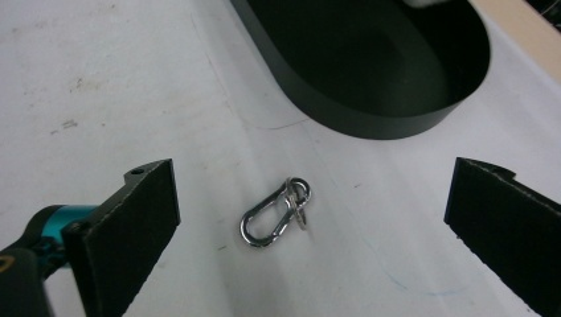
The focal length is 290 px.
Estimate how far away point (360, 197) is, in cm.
17.6
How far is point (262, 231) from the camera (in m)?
0.164
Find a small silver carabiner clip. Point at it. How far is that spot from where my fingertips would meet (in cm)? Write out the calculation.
Where the fingertips would meet: pixel (303, 174), depth: about 11.2 cm
Small silver carabiner clip: pixel (295, 192), depth: about 17.4 cm
Ahead = object depth - fingertip depth = 17.4 - 11.2 = 6.2 cm
Right of the fingertips: about 0.0 cm
Down from the fingertips: about 1.4 cm
Total distance = sqrt(ahead^2 + right^2 + down^2) = sqrt(6.2^2 + 0.0^2 + 1.4^2) = 6.4 cm
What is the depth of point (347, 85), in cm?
21.0
